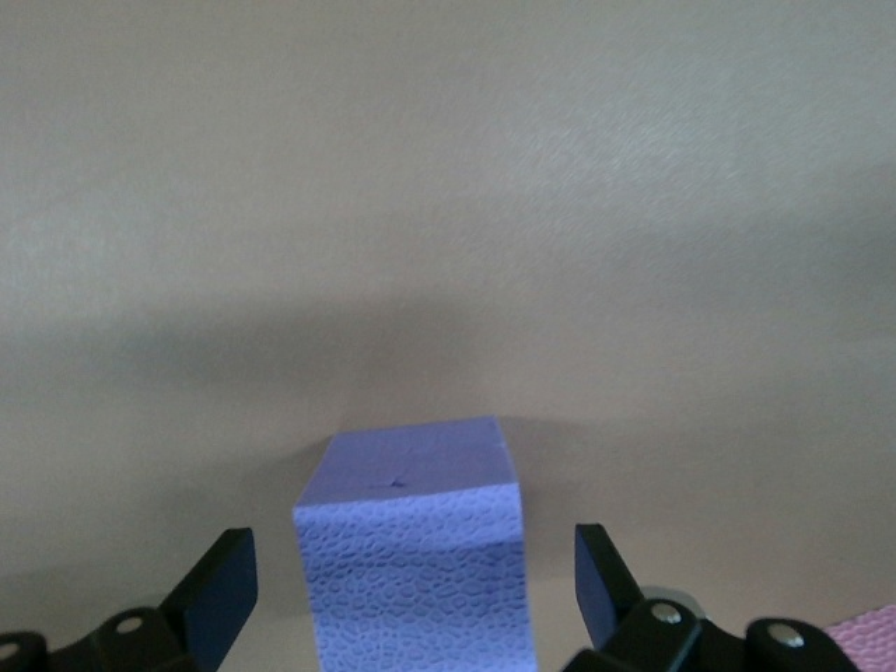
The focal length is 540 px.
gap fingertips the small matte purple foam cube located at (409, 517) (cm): 3
